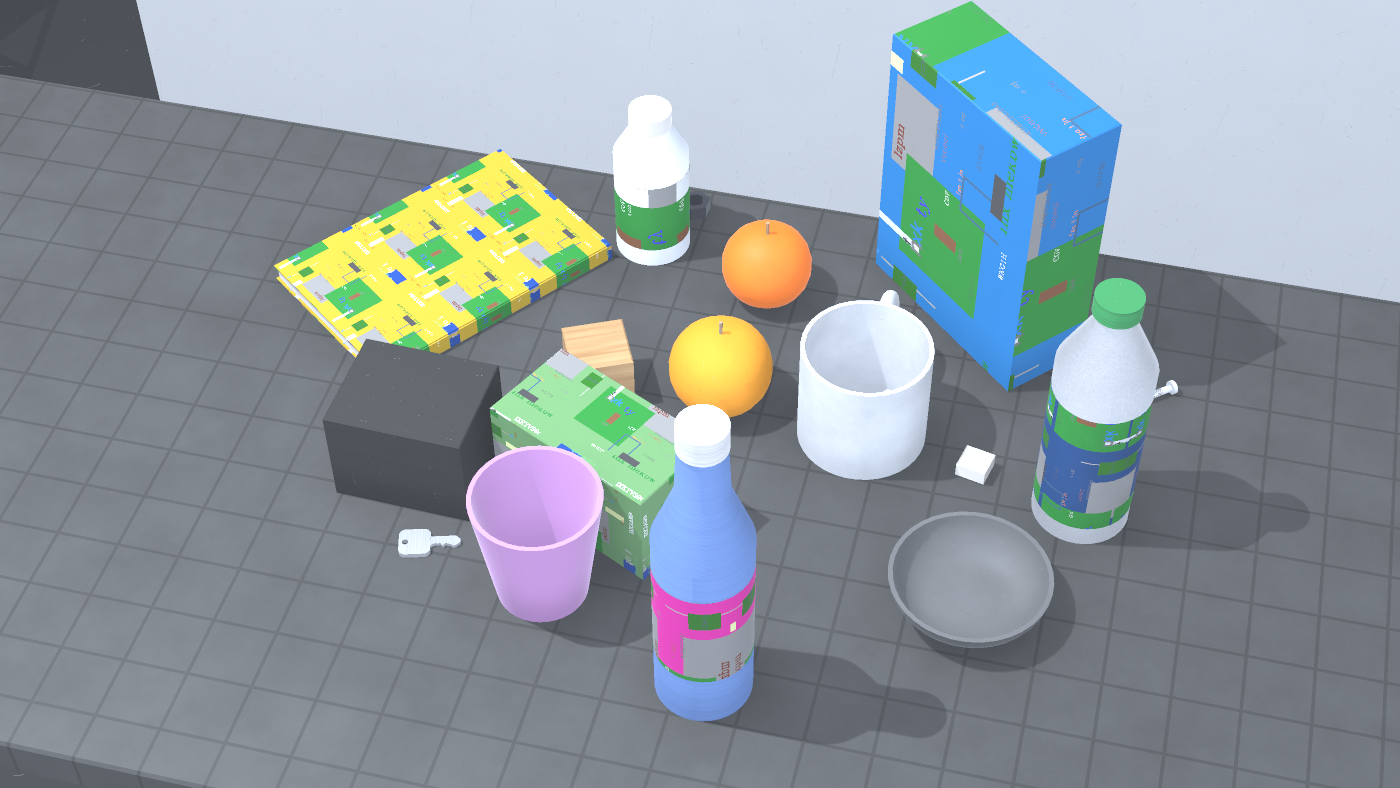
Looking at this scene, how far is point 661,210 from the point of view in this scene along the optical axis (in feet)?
5.025

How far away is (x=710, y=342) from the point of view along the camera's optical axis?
142.9 centimetres

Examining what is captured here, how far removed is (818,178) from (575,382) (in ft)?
2.330

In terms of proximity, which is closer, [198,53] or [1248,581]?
[1248,581]

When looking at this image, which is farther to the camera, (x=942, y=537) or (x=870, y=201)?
(x=870, y=201)

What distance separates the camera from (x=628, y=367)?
1.451m

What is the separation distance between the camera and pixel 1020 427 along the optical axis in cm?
146.2

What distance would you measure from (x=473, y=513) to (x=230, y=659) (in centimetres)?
17.9

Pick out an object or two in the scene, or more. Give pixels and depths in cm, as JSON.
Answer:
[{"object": "key", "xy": [422, 542], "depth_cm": 139.2}, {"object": "bottle", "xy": [651, 185], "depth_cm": 151.3}]

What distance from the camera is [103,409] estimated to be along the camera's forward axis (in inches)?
58.13

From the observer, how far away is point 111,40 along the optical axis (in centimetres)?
303.9

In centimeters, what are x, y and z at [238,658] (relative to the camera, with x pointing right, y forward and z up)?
(-28.3, 133.5, -16.2)

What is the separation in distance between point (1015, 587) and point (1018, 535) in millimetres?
33

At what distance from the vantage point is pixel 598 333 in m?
1.465

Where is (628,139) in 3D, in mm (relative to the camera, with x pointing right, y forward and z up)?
(-49, 1507, 176)

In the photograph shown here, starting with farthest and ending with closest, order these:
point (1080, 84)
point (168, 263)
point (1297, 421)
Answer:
point (1080, 84)
point (168, 263)
point (1297, 421)

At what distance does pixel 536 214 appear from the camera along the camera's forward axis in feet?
5.208

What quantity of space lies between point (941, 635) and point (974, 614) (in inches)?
1.85
